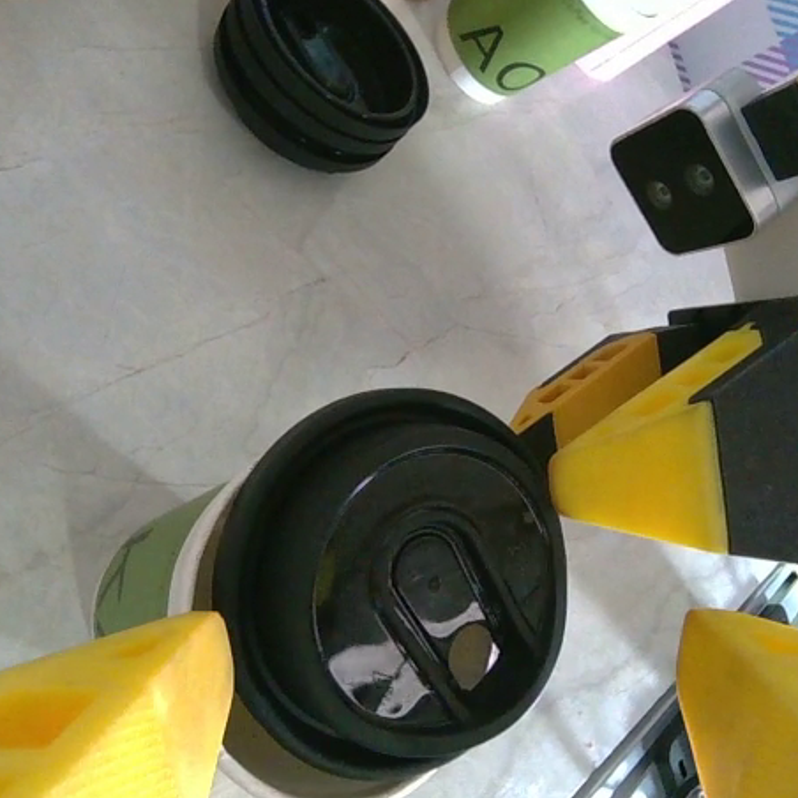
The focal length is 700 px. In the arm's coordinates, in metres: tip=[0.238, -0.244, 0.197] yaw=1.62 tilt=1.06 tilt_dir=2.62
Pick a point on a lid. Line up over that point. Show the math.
Lid: at (387, 597)
Where the gripper would land: (241, 652)
Gap right in the image: about 0.023 m
Gap up in the image: about 0.011 m
Image right, in the arm's axes = (cos(yaw), sin(yaw)) = (cos(1.62), sin(1.62)) = (-0.049, 0.999)
Image up, in the arm's axes = (-sin(yaw), cos(yaw)) = (-0.999, -0.049)
Move = gap right * image right + gap up * image up = 0.023 * (-0.049, 0.999) + 0.011 * (-0.999, -0.049) = (-0.012, 0.022) m
Target = tip + move = (0.238, -0.244) + (-0.012, 0.022) = (0.226, -0.222) m
Distance to move = sqrt((-0.012)^2 + 0.022^2) = 0.025 m
Lined up already (within 0.02 m)? 0.025 >= 0.02, so no
